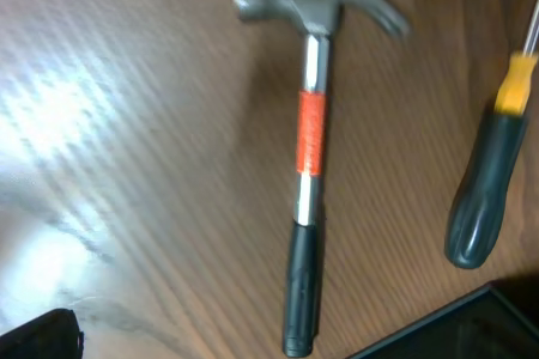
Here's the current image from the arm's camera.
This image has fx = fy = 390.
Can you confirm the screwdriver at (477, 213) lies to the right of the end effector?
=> Yes
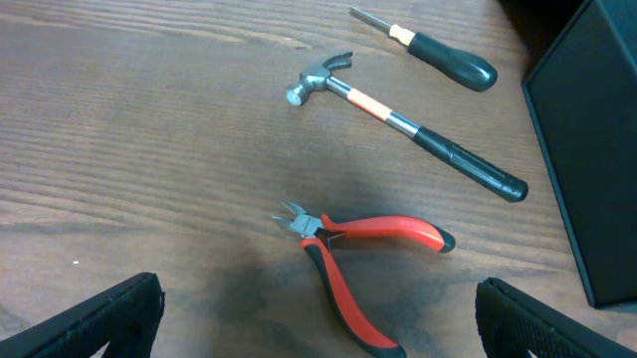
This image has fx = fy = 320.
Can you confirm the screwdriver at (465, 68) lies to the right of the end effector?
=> Yes
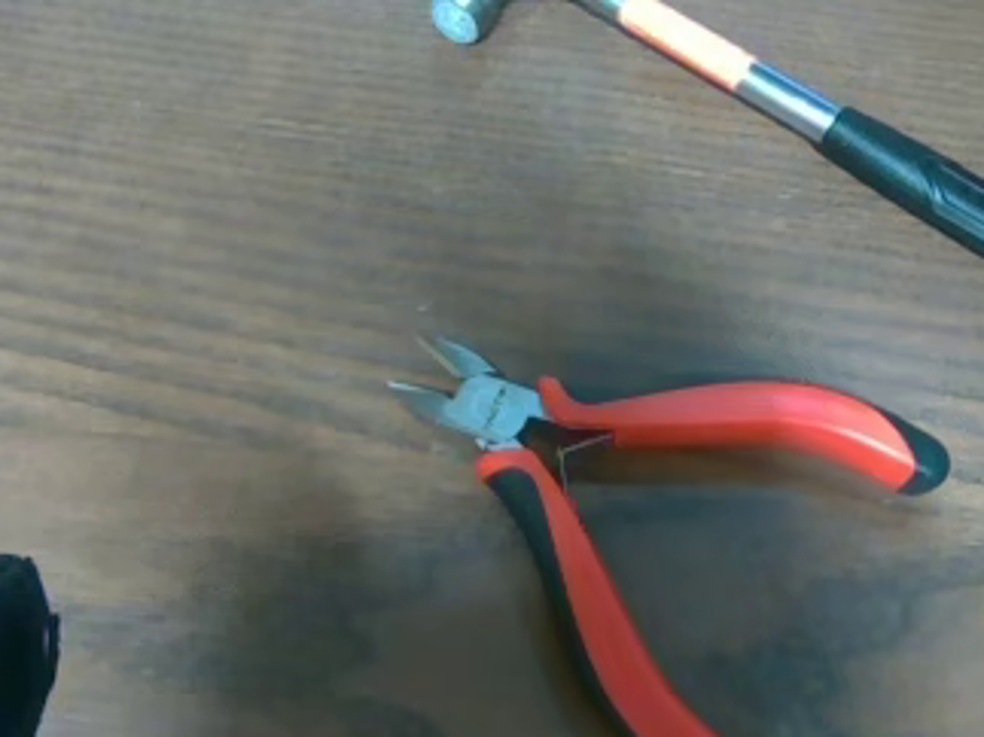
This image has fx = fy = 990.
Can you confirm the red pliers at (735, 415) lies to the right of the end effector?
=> Yes
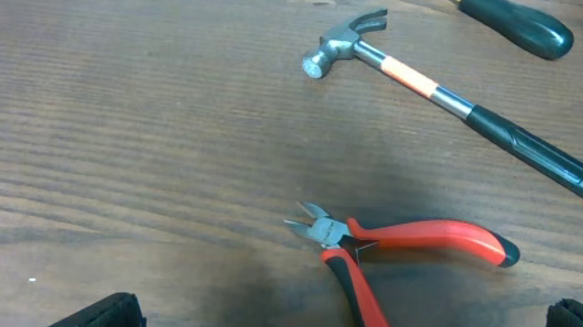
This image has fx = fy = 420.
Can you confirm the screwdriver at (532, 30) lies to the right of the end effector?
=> Yes
